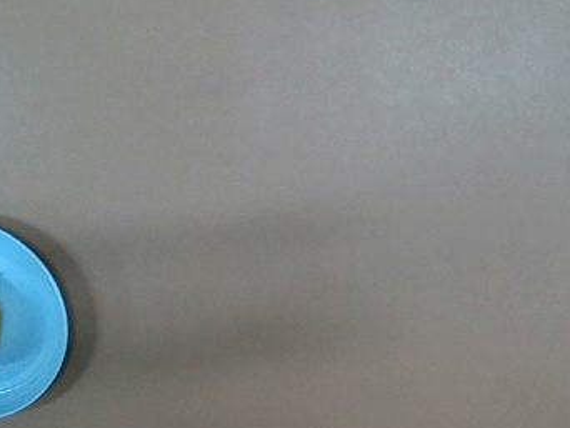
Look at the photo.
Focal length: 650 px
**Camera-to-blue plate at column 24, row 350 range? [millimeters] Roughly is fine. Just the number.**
636

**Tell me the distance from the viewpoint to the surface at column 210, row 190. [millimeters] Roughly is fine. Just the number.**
609

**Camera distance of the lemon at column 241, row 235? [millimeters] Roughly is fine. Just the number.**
No lemon in view.

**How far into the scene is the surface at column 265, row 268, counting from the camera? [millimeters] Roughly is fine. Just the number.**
612

